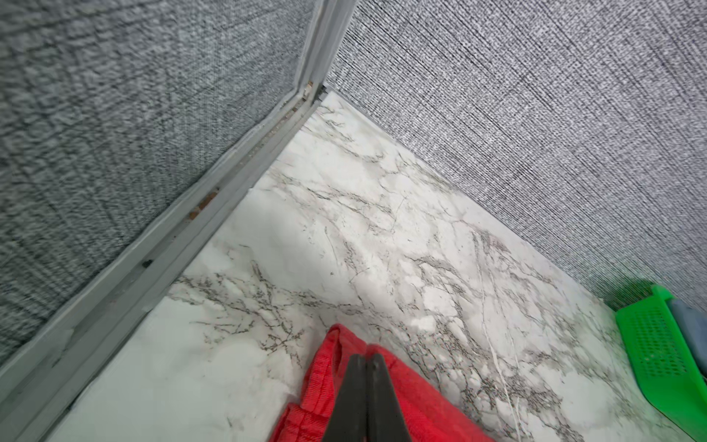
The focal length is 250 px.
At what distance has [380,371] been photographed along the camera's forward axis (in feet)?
0.27

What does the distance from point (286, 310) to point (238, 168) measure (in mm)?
175

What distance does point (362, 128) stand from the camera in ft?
1.39

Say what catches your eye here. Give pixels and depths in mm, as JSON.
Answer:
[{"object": "red hem", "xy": [324, 367], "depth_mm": 208}]

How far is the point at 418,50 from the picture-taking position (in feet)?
1.31

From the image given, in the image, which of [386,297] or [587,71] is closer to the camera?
[386,297]

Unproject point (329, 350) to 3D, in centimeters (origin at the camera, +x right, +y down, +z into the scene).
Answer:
(-2.8, 10.3, 21.7)

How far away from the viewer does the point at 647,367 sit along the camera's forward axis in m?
0.50

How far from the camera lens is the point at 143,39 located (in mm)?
149

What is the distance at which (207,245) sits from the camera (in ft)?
0.70

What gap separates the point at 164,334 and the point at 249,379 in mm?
68

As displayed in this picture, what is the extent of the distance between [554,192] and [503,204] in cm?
9.1

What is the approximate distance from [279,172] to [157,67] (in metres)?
0.14

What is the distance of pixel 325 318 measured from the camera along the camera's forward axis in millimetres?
240

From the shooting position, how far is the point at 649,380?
0.49 metres

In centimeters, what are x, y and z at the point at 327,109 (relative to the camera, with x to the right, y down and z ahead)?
(-5.3, -17.4, 39.5)

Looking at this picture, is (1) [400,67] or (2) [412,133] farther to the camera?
(2) [412,133]

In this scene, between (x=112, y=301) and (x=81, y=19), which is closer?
(x=81, y=19)
